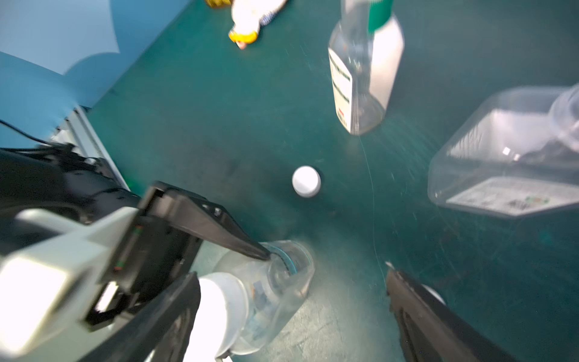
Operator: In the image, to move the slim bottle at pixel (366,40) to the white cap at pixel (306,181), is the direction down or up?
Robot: Down
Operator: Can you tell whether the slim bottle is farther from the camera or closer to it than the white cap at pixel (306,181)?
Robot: Closer
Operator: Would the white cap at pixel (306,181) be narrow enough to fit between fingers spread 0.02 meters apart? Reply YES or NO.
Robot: NO
